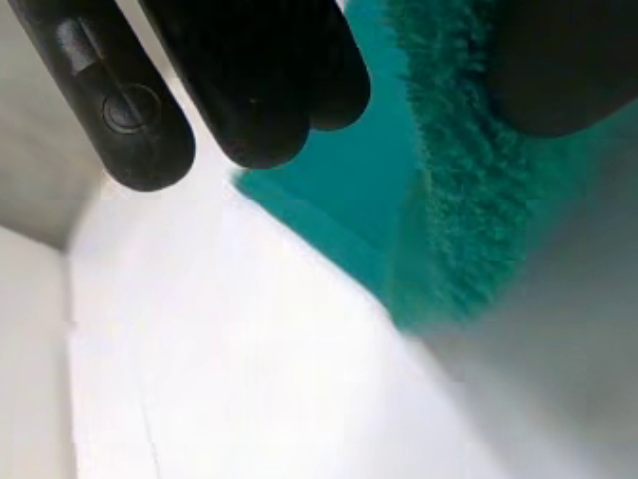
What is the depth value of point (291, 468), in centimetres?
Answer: around 29.5 cm
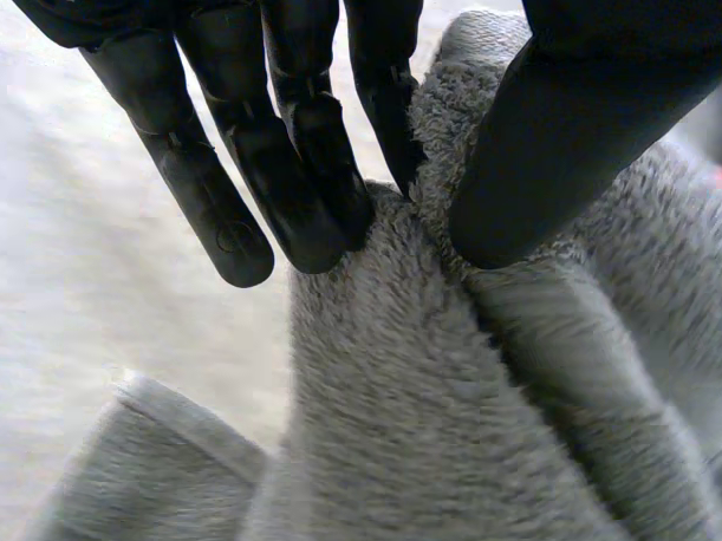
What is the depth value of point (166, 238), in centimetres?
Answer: around 60.5 cm
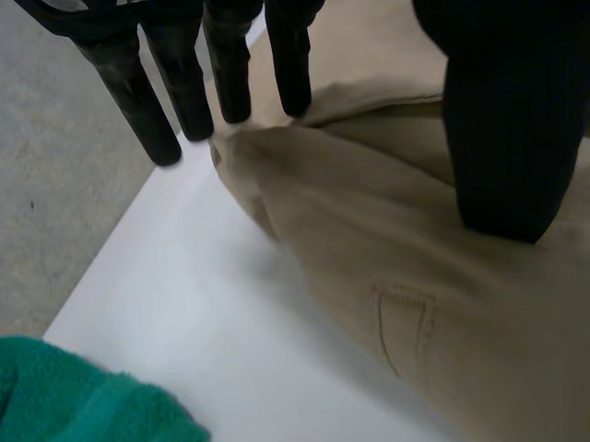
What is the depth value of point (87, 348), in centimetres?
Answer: around 34.2 cm
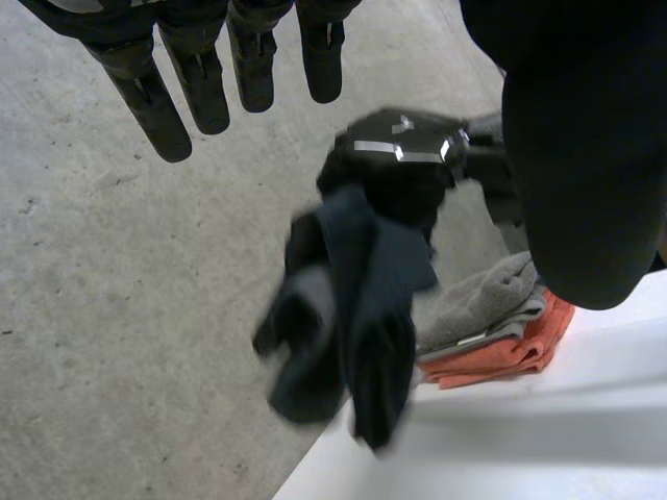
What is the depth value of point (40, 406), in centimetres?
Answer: around 50.1 cm
